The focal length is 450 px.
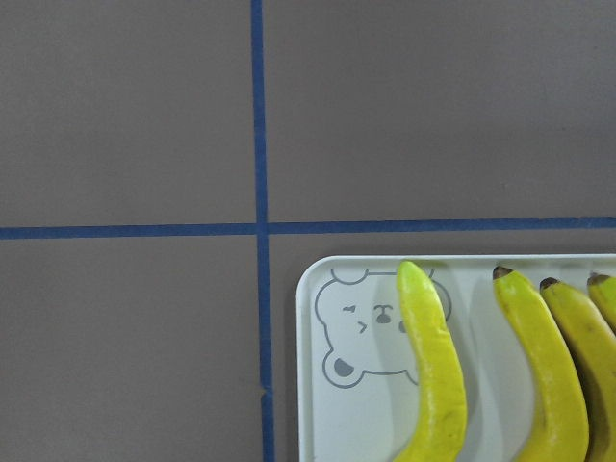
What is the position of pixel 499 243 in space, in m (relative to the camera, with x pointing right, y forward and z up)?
(0.161, 0.378, -0.008)

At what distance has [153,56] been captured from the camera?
1.269ft

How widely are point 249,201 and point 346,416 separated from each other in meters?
0.20

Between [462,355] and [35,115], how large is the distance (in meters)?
0.42

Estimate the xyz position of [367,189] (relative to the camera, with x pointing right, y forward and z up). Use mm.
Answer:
(50, 381, 38)

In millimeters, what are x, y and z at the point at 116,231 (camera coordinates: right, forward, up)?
(-163, 381, 2)

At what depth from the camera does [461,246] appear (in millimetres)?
378

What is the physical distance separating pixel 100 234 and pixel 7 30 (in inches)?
7.84

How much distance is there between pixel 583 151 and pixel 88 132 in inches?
16.71

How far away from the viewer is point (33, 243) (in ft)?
1.25

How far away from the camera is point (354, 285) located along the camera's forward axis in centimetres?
37.5

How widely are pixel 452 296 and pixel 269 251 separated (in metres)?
0.16

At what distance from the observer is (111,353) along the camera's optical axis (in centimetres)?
37.6

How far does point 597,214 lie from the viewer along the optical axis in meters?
0.38

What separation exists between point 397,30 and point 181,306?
300mm

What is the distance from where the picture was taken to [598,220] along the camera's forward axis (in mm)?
378

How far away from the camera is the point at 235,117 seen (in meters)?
0.38

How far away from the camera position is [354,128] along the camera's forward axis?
383mm
